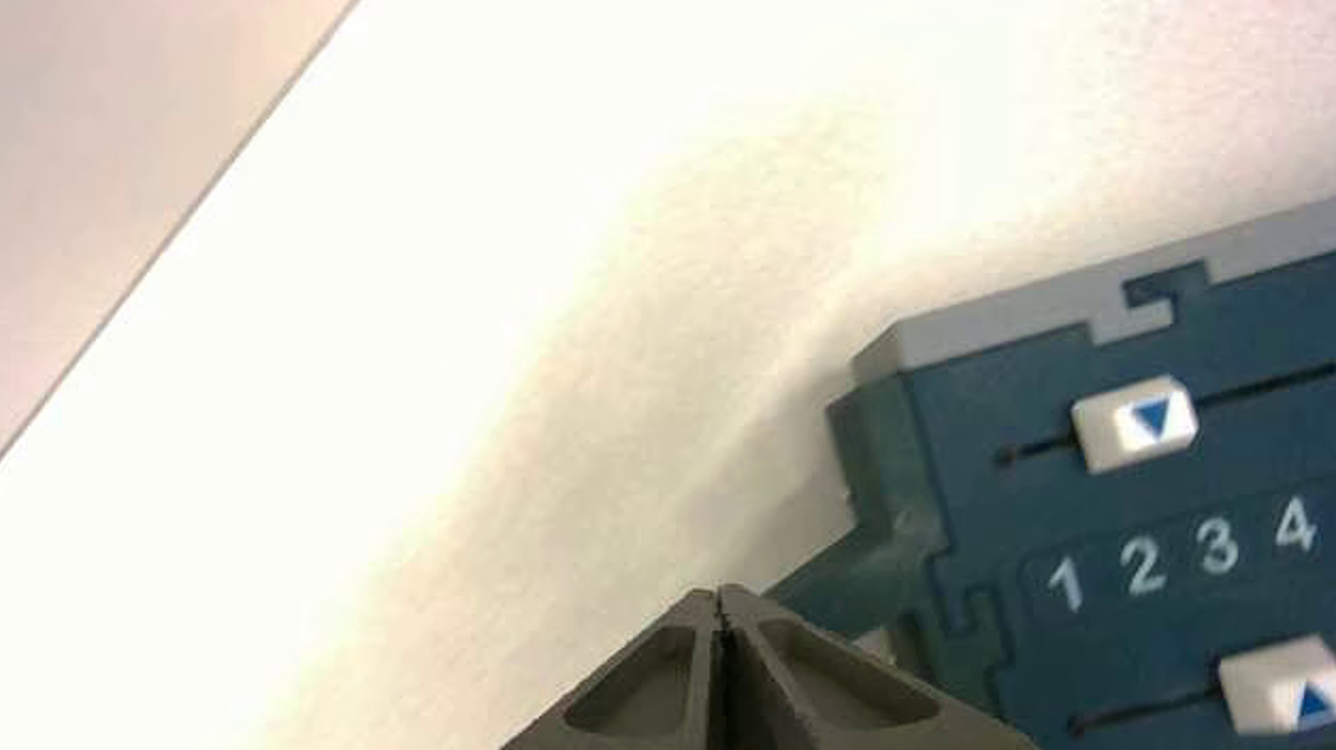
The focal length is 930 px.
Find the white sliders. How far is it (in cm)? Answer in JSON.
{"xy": [1138, 425], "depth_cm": 18.9}
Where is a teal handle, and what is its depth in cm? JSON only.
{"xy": [851, 567], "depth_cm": 20.1}
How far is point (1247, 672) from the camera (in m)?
0.19
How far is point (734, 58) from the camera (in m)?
0.28
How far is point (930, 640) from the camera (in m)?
0.20
